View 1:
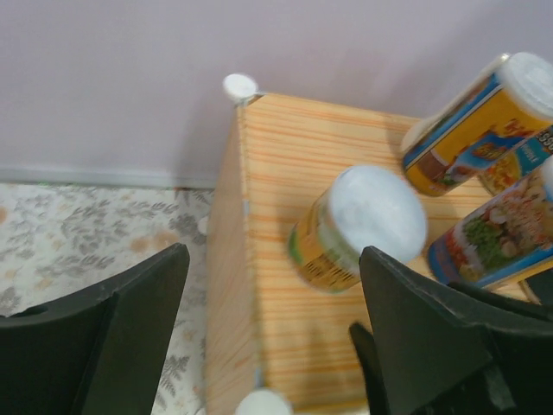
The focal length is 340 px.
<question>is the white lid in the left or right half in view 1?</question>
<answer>right</answer>
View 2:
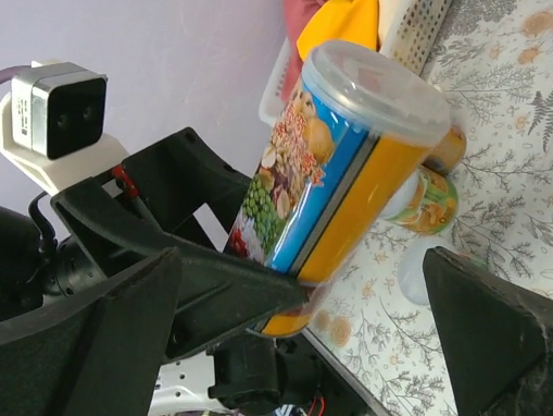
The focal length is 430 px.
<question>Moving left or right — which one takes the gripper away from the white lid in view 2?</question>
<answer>left</answer>
